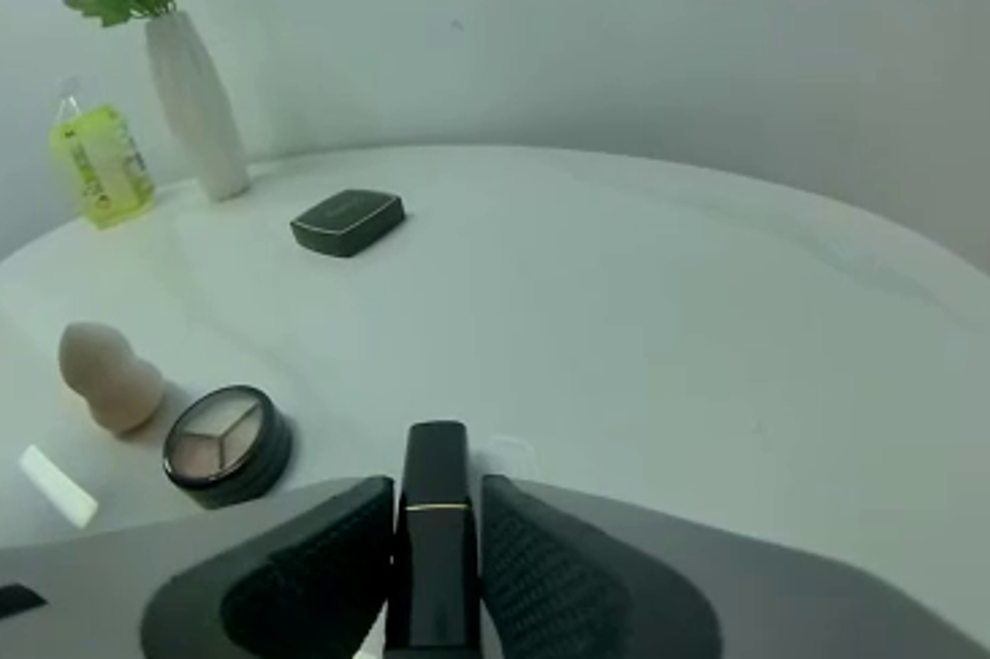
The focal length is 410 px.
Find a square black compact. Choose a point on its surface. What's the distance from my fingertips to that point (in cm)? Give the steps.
Where the fingertips would meet: pixel (413, 470), depth ≈ 10.7 cm
Square black compact: pixel (348, 221), depth ≈ 27.9 cm
Ahead = object depth - fingertip depth = 27.9 - 10.7 = 17.2 cm
Right of the fingertips ≈ -5.6 cm
Down from the fingertips ≈ -9.2 cm
Total distance = sqrt(ahead^2 + right^2 + down^2) = sqrt(17.2^2 + (-5.6)^2 + (-9.2)^2) = 20.3 cm
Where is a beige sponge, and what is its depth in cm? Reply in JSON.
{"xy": [115, 378], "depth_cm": 15.7}
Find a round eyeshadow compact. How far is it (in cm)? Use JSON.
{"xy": [223, 443], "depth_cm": 13.7}
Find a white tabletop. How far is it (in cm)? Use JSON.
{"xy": [779, 367], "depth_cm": 14.1}
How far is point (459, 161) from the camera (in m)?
0.40
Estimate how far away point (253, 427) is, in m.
0.14
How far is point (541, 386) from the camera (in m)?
0.16
